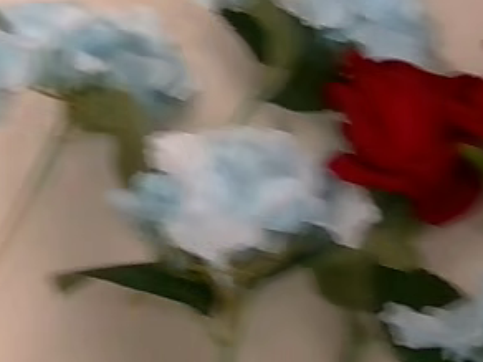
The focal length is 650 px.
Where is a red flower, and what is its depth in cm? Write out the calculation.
Pixel: (404, 129)
Opposite edges: (392, 193), (419, 70)
Size in pixels = √((419 - 392)² + (193 - 70)²) = 126 px
True size ≈ 6.2 cm
Depth = focal length · true size / size in pixels = 650 · 6.2 / 126 = 32.0 cm
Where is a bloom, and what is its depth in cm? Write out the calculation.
Pixel: (220, 195)
Opposite edges: (239, 127), (249, 254)
Size in pixels = √((249 - 239)² + (254 - 127)²) = 127 px
True size ≈ 6.5 cm
Depth = focal length · true size / size in pixels = 650 · 6.5 / 127 = 33.3 cm
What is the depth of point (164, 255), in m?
0.401
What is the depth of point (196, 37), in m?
0.498
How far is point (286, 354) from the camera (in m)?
0.354
